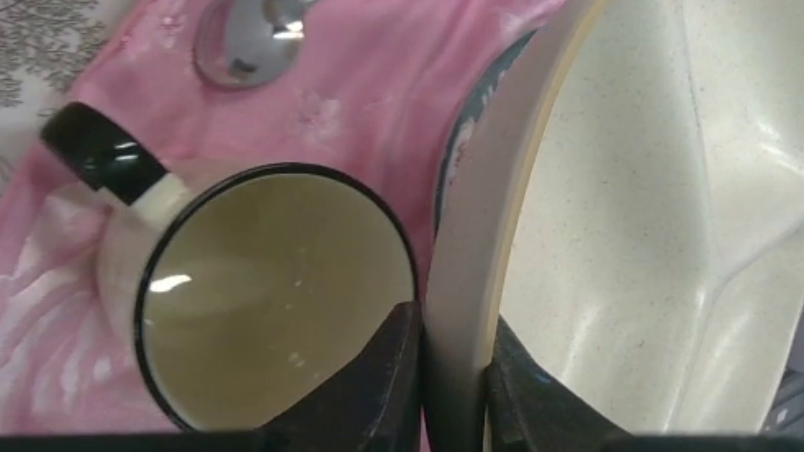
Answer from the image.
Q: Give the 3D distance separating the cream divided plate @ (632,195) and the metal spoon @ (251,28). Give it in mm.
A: 153
